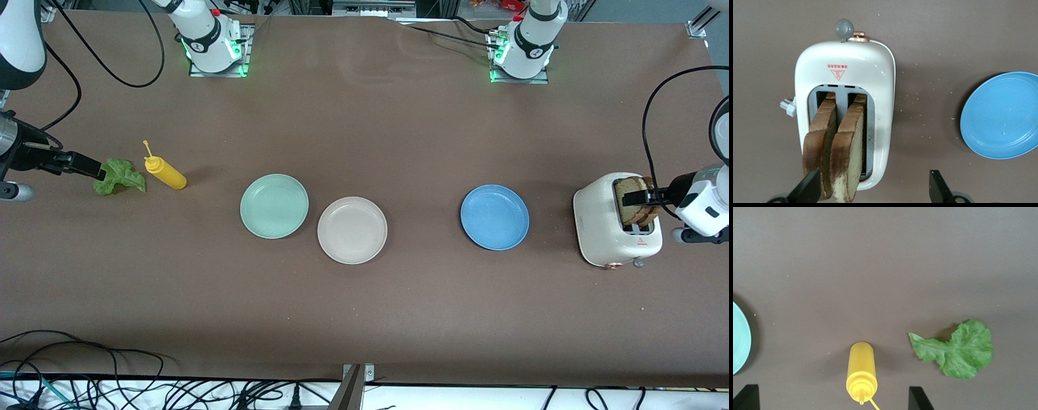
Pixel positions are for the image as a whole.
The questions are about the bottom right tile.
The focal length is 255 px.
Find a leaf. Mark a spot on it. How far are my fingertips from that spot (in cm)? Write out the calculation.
Where the fingertips would meet: at (836, 392), depth ≈ 16.4 cm
Leaf: at (957, 349), depth ≈ 49.5 cm
Ahead = object depth − fingertip depth = 49.5 − 16.4 = 33.1 cm
Right of the fingertips ≈ 21.5 cm
Down from the fingertips ≈ 3.9 cm
Total distance = √(ahead² + right² + down²) = √(33.1² + 21.5² + 3.9²) = 39.7 cm
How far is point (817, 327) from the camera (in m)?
0.510
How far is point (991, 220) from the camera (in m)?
0.458
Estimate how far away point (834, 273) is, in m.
0.487
